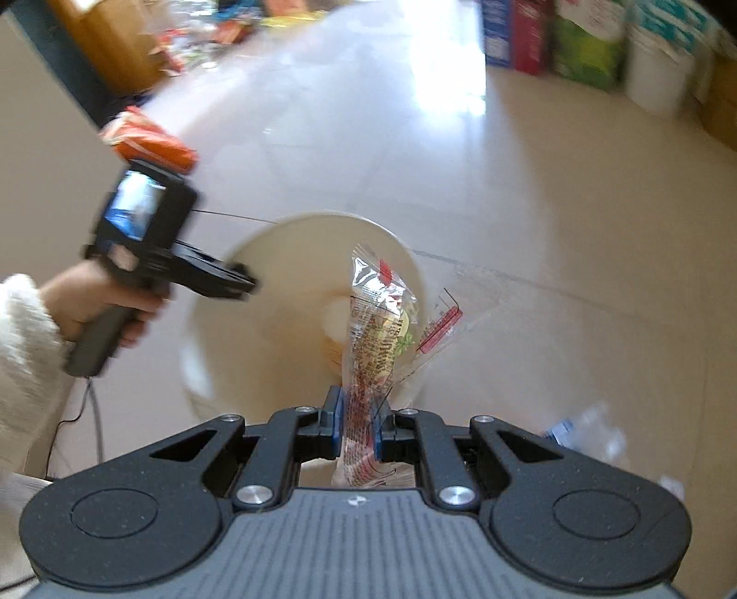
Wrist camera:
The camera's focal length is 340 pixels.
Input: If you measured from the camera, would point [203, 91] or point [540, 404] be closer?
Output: point [540, 404]
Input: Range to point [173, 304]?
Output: about 65.7 centimetres
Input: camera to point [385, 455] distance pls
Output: about 9.2 centimetres
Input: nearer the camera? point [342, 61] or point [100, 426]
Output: point [100, 426]
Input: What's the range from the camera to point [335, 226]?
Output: about 31.4 centimetres
